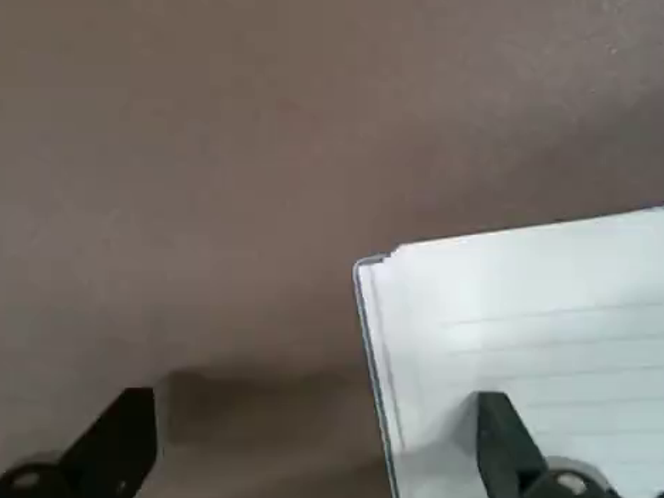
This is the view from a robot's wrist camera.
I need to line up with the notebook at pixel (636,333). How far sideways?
8.2 cm right
